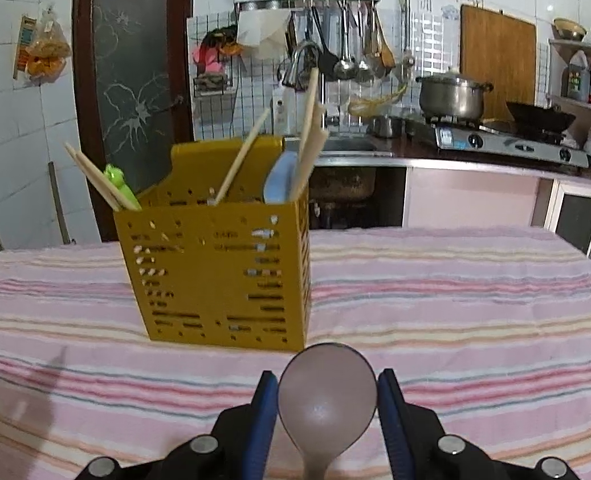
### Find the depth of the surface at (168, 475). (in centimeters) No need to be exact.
6 cm

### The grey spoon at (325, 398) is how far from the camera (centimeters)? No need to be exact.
11 cm

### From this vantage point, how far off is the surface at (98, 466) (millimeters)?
61 mm

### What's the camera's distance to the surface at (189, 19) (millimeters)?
1297 mm

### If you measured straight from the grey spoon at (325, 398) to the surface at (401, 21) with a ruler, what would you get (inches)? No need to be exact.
64 in

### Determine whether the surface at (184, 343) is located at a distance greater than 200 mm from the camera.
yes

